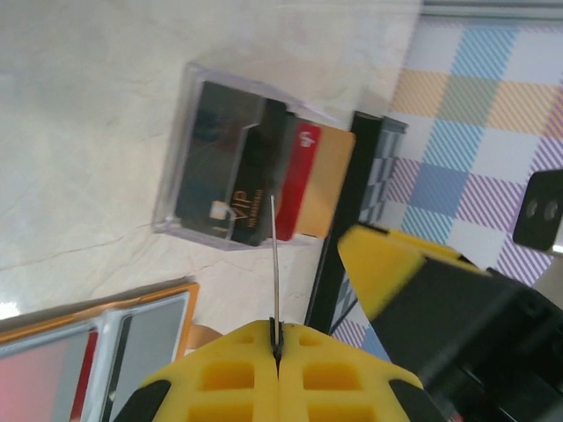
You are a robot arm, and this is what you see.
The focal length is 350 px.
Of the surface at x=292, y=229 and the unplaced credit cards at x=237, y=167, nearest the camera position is the unplaced credit cards at x=237, y=167.
